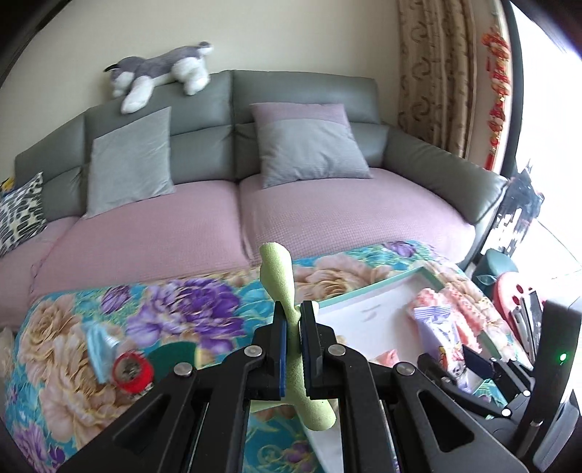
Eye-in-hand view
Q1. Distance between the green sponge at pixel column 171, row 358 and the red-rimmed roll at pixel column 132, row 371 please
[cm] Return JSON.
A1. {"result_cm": 6}

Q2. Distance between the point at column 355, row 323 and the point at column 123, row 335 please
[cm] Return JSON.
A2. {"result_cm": 37}

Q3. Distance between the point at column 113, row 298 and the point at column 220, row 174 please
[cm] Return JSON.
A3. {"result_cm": 66}

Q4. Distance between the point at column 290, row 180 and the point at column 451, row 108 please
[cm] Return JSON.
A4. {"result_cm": 99}

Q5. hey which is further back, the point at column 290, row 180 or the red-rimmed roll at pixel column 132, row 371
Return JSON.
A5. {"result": "point at column 290, row 180"}

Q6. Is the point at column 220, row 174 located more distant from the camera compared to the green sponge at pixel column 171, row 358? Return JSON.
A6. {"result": true}

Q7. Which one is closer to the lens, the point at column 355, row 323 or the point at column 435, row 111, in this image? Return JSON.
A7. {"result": "point at column 355, row 323"}

